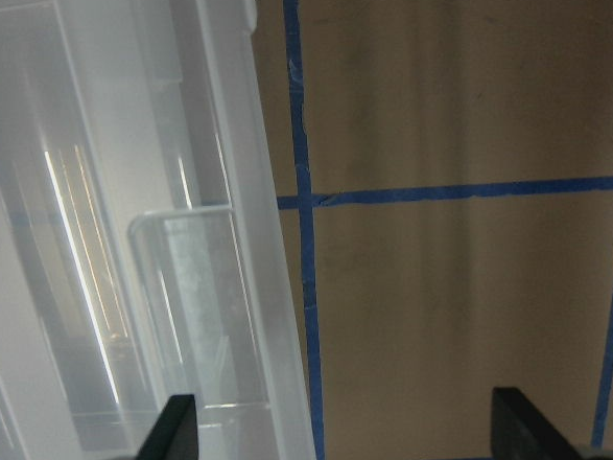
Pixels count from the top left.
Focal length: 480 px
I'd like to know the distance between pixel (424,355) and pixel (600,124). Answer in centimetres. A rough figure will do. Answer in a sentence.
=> The segment joining pixel (424,355) and pixel (600,124) has a length of 21 cm.
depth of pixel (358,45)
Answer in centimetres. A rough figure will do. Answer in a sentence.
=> From the look of it, pixel (358,45) is 32 cm from the camera.
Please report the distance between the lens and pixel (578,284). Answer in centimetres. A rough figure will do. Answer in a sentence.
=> Looking through the camera, pixel (578,284) is about 37 cm away.
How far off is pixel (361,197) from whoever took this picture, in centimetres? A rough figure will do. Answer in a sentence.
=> The distance from the camera to pixel (361,197) is 35 cm.
